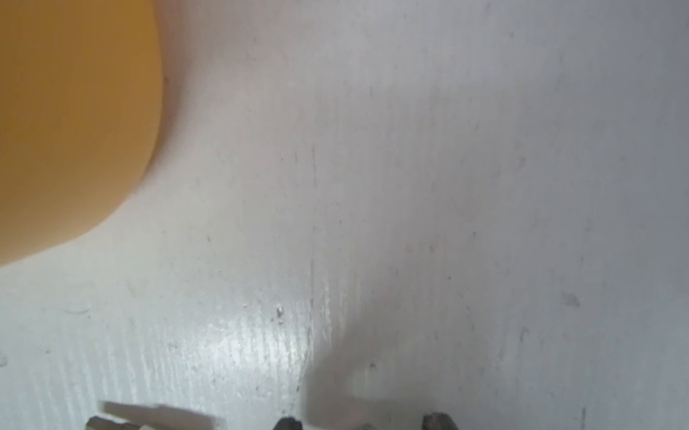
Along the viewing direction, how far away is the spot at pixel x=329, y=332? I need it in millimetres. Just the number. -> 97
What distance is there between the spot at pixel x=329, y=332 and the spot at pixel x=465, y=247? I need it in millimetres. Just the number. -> 42
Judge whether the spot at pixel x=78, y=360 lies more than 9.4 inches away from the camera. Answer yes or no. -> No.
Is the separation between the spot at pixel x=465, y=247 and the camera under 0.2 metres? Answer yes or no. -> Yes.
